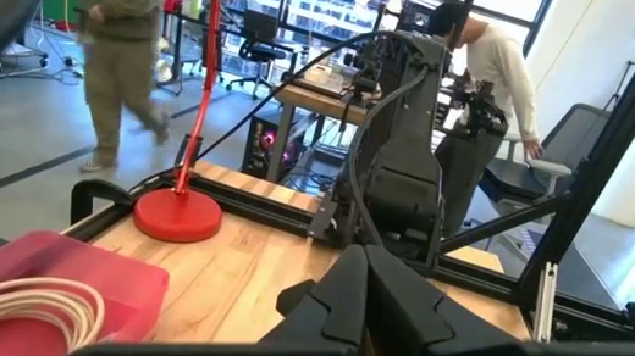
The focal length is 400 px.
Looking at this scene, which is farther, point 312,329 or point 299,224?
point 299,224

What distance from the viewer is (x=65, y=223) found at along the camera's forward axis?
1977mm

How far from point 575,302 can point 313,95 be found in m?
1.550

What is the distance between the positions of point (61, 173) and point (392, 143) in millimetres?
2590

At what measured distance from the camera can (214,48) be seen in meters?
0.701

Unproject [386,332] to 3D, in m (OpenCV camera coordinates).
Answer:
(0.014, 0.031, 0.079)

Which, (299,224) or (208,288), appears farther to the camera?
(299,224)

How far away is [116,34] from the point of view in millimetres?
2188

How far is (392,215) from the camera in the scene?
34.0 cm

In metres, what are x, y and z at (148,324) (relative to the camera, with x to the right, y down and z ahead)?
(-0.201, 0.175, 0.465)

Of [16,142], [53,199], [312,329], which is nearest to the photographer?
[312,329]

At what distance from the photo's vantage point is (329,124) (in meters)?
3.499

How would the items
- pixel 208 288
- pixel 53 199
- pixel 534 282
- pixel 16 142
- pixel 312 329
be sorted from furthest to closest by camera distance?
1. pixel 16 142
2. pixel 53 199
3. pixel 534 282
4. pixel 208 288
5. pixel 312 329

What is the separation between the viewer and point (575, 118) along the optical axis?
2440 mm

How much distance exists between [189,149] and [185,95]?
4.072 metres

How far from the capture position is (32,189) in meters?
2.183

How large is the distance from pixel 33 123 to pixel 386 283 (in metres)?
3.523

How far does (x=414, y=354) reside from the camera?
0.203ft

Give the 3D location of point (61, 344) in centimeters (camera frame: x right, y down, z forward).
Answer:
(-28.1, 18.4, 43.1)

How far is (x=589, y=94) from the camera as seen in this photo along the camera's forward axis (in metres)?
3.955

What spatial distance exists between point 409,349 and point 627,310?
0.945 metres

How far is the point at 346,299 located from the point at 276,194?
2.691ft
